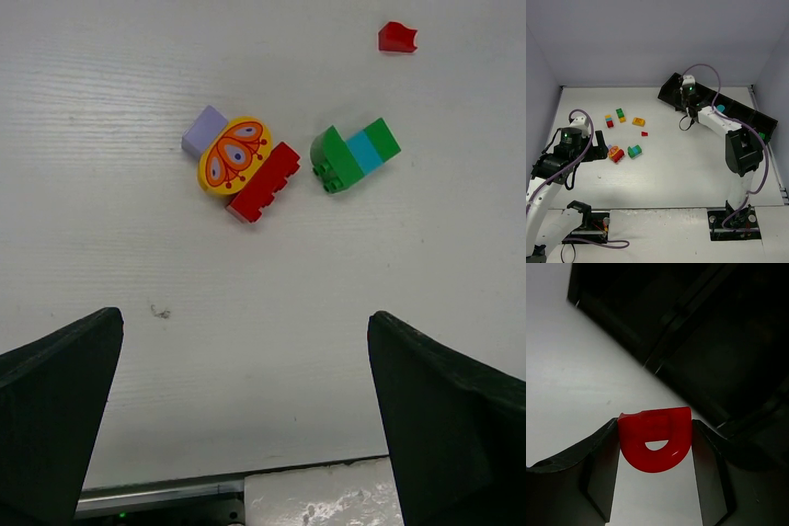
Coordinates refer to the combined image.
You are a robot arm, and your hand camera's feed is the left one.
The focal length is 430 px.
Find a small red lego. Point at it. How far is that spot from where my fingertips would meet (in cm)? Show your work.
Where the fingertips would meet: at (241, 318), depth ≈ 14.9 cm
Small red lego: at (398, 37), depth ≈ 35.4 cm
Forward = object depth - fingertip depth = 35.4 - 14.9 = 20.5 cm
Right of the fingertips ≈ 12.3 cm
Down from the fingertips ≈ -21.0 cm
Distance = sqrt(forward^2 + right^2 + down^2) = sqrt(20.5^2 + 12.3^2 + (-21.0)^2) = 31.8 cm
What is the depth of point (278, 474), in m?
0.364
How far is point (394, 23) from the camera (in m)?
0.350
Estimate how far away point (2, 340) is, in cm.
31.7
